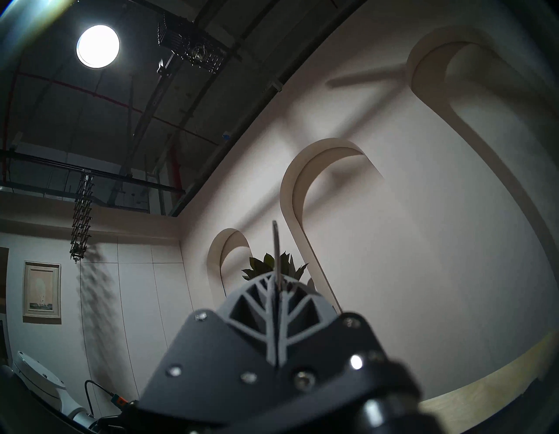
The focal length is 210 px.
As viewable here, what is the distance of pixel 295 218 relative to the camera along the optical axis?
1.931m

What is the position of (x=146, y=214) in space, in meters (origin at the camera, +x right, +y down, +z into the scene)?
(-1.807, -0.042, 2.828)

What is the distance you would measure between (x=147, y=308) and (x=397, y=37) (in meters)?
3.444

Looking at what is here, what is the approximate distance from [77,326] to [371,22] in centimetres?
378.8

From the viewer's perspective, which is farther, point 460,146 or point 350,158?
point 350,158

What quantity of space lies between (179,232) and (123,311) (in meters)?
1.327

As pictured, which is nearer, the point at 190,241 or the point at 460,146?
the point at 460,146

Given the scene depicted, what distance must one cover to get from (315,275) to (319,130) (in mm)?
1162

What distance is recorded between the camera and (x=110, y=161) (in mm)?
3954

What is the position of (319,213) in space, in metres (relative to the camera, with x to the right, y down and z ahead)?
(0.367, -0.031, 1.825)

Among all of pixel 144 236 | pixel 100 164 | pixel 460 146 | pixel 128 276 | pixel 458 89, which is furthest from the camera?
pixel 100 164

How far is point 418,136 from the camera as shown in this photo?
120.8 cm

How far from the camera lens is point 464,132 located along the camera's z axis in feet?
3.852

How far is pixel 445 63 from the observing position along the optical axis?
4.129ft

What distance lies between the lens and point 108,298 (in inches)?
76.29

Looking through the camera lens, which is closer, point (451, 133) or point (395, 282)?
point (451, 133)

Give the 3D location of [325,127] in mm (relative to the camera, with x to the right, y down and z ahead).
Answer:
(394, -726, 1683)

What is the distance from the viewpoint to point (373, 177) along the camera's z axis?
5.080 ft

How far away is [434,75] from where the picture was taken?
51.88 inches

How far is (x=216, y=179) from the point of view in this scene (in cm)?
261.6

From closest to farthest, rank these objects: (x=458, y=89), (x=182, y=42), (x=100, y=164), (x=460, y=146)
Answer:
(x=182, y=42) < (x=460, y=146) < (x=458, y=89) < (x=100, y=164)

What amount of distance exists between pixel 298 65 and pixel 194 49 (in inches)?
59.35

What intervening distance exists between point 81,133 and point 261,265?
4.282 m
